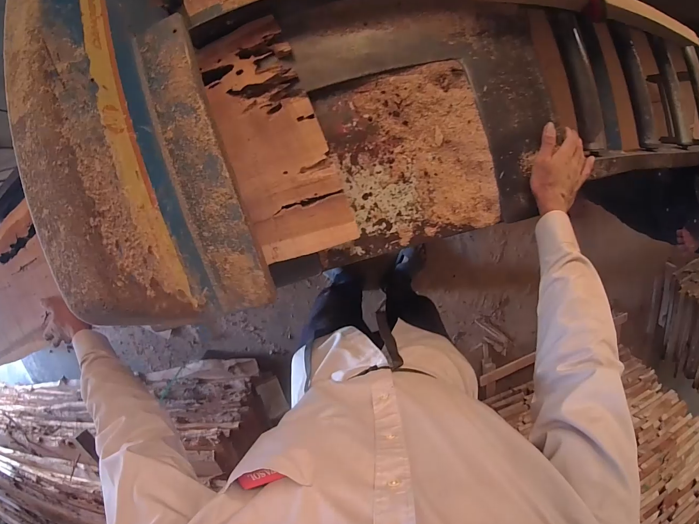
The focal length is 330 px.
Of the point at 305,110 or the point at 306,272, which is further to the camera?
the point at 306,272

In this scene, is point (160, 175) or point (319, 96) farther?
point (319, 96)

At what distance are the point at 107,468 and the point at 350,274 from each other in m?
1.10

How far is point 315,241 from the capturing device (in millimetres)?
460

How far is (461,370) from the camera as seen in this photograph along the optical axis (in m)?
0.58

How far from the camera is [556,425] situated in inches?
9.99

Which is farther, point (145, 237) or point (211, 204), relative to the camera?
point (211, 204)

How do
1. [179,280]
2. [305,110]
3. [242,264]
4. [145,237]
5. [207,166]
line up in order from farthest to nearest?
[305,110]
[242,264]
[207,166]
[179,280]
[145,237]

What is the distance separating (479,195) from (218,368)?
1365 mm

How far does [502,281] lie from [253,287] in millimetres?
1444

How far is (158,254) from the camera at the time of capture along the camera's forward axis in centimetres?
25.6

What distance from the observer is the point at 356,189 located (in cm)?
49.2

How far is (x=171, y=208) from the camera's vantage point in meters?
0.30

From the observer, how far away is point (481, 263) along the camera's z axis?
4.825 feet

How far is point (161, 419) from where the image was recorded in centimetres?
34.6

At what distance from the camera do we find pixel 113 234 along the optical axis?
19.8cm

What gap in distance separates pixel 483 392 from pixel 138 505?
1764 millimetres

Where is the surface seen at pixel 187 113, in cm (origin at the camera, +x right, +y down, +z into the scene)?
(-16.6, -16.5, 29.6)

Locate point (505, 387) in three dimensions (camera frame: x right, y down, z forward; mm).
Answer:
(901, 677, 1620)

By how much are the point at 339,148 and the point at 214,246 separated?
24.4 cm

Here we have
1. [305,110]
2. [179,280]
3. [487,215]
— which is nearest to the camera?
[179,280]

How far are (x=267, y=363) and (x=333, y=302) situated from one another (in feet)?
3.42

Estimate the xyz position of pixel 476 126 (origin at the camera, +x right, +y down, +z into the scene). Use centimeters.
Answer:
(20.0, -21.1, 45.4)
